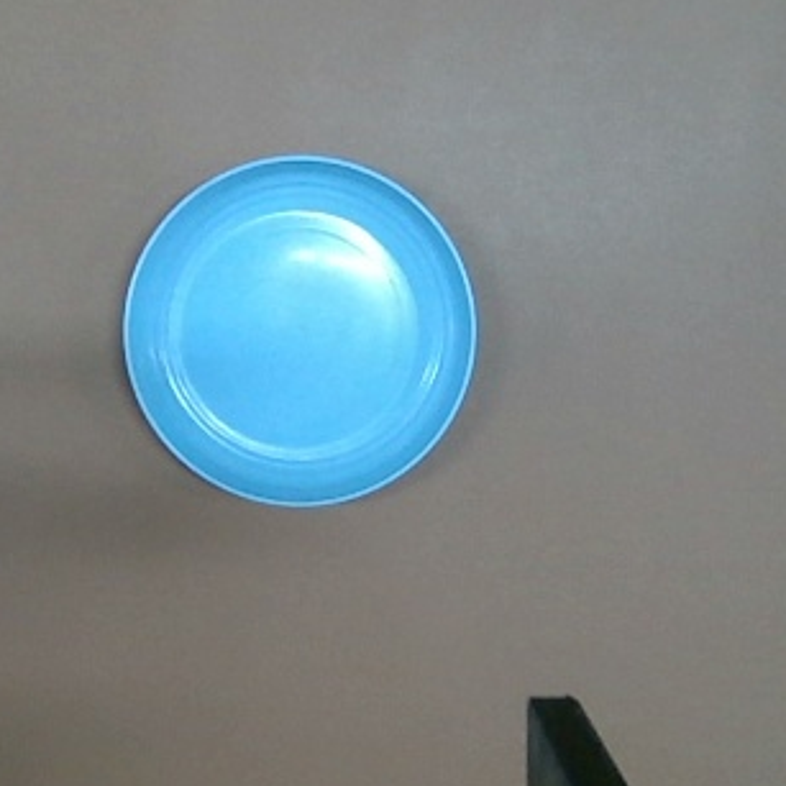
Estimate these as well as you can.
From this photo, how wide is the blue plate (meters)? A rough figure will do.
0.20
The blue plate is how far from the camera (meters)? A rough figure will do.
0.57
